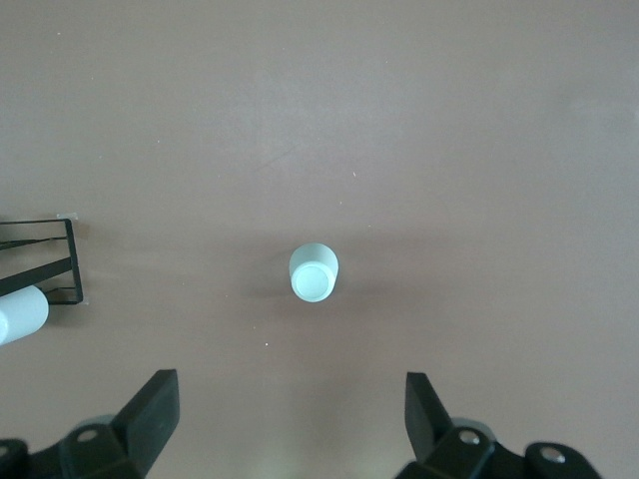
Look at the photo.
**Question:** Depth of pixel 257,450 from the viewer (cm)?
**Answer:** Looks like 64.6 centimetres.

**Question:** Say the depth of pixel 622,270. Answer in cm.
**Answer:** Approximately 59.3 centimetres.

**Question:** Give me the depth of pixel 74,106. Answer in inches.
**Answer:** I'd say 21.4 inches.

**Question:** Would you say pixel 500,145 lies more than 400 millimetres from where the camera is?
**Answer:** yes

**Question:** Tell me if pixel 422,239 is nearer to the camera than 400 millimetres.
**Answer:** no

